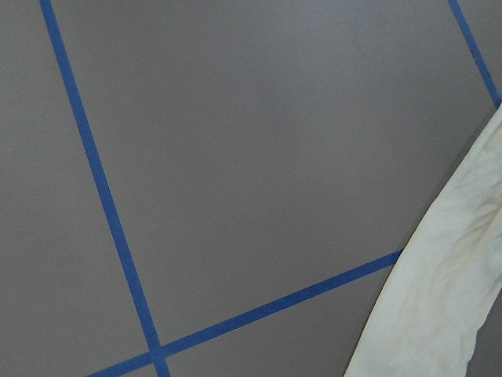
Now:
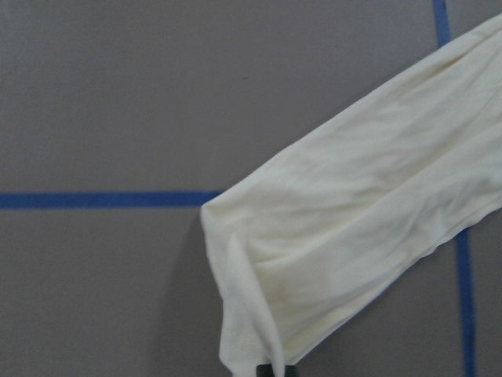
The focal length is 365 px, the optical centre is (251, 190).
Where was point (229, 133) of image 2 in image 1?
[393, 221]
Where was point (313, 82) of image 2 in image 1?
[429, 168]
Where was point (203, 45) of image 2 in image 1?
[354, 166]
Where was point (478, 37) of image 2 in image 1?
out of view
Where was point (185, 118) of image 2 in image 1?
[363, 221]
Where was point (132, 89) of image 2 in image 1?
[323, 213]
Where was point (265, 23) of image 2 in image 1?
[386, 137]
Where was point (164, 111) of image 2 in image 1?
[348, 221]
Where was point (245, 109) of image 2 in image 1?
[396, 202]
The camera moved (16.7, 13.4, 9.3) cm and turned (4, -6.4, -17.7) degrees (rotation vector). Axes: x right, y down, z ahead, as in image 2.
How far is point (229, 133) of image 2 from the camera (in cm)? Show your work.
In image 1: (393, 221)
Lens distortion: small
With the camera's turn undone = (393, 221) rotated by (-4, 6.4, 17.7) degrees = (422, 300)
Shift in x = 422 - 229 = 193 px
Pixels from centre = 422 - 251 = 171 px
Depth = (focal length × move right - pixels from centre × move ahead) / shift = (365 × 16.7 - 171 × 9.3) / 193 = (6095.5 - 1590.3) / 193 = 4505.2 / 193 = 23.3 cm
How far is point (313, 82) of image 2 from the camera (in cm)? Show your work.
In image 1: (429, 168)
Lens distortion: small
With the camera's turn undone = (429, 168) rotated by (-4, 6.4, 17.7) degrees = (477, 258)
Shift in y = 258 - 82 = 176 px
Pixels from centre = 258 - 190 = 68 px
Depth = (focal length × move down - pixels from centre × move ahead) / shift = (365 × 13.4 - 68 × 9.3) / 176 = (4891 - 632.4) / 176 = 4258.6 / 176 = 24.2 cm
